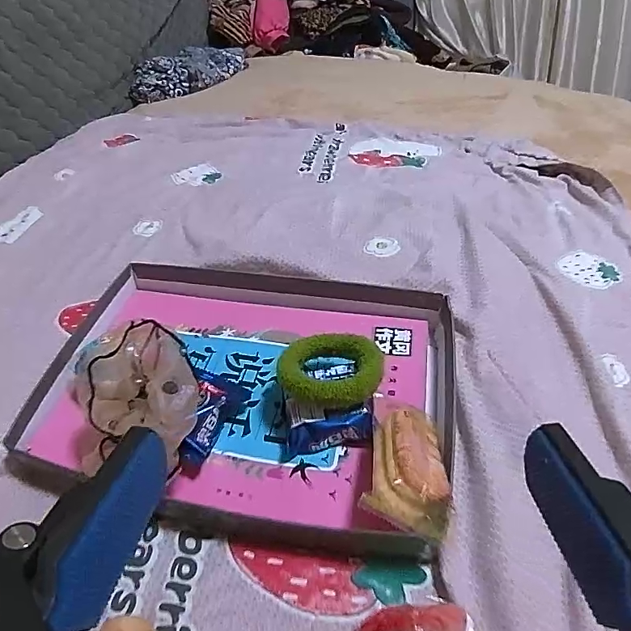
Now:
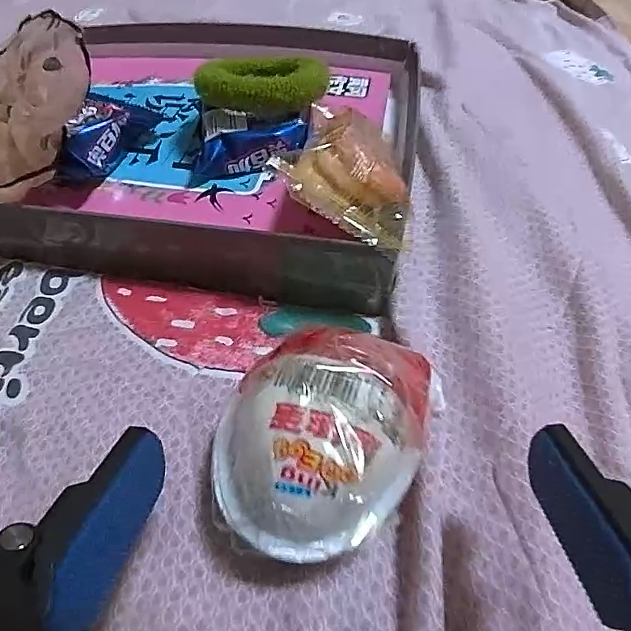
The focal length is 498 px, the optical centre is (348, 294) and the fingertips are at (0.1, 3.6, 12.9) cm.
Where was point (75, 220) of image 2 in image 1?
[208, 510]
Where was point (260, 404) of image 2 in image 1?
out of view
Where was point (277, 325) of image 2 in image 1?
[364, 580]
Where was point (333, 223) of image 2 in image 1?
[401, 530]
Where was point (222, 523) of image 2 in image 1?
out of view
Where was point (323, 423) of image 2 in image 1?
out of view
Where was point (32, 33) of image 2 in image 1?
[139, 343]
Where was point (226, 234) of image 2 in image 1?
[324, 530]
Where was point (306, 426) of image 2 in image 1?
out of view
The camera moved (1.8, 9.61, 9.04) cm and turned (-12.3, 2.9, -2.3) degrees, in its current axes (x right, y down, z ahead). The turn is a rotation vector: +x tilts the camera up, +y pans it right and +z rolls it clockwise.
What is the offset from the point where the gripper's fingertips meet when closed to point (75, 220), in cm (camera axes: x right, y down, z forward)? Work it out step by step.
In image 1: (208, 510)
Lens distortion: too large to triangulate
Depth: about 18.7 cm
Right of the camera: about -11.6 cm
Down from the camera: about -3.1 cm
From the fingertips = (right, down, depth) - fingertips = (-11.6, -3.1, 18.7) - (0.1, 3.6, 12.9) = (-11.7, -6.7, 5.8) cm
Would the fingertips close on that exact spot? no
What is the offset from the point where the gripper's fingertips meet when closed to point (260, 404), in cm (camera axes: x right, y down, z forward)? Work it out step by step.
In image 1: out of view, so can't triangulate
Depth: about 11.5 cm
Right of the camera = (x - centre x) * depth / focal length = (260 - 348) * 11.5 / 498 = -2.0 cm
Down from the camera = (y - centre y) * depth / focal length = (404 - 294) * 11.5 / 498 = 2.5 cm
From the fingertips = (right, down, depth) - fingertips = (-2.0, 2.5, 11.5) - (0.1, 3.6, 12.9) = (-2.1, -1.1, -1.4) cm
Would the fingertips close on that exact spot? maybe
